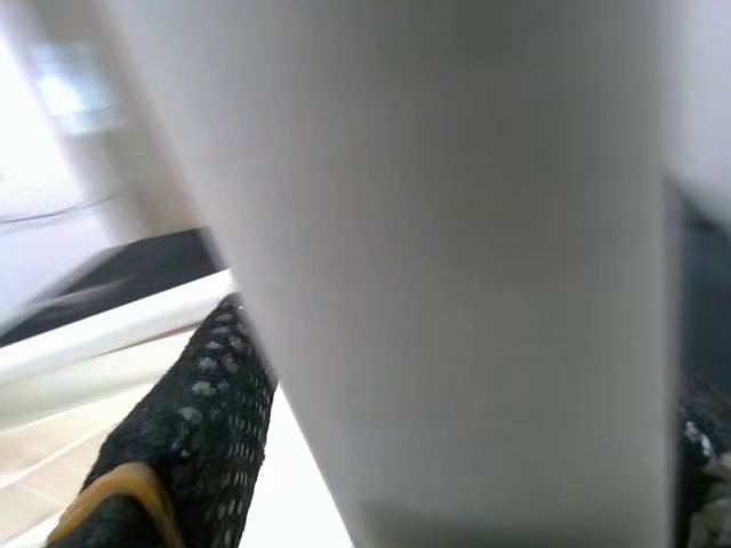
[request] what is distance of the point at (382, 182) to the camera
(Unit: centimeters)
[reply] 5.6 centimeters.
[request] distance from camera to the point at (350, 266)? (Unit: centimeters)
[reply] 6.0 centimeters.
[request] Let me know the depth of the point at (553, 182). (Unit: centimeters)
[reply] 5.9 centimeters.
